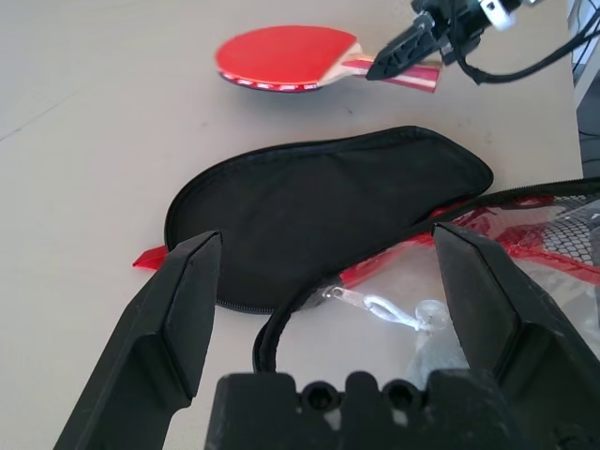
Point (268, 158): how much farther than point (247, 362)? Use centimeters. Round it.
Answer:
About 11 cm.
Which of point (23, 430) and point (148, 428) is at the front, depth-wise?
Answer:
Point (148, 428).
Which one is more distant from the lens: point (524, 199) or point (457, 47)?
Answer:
Point (457, 47).
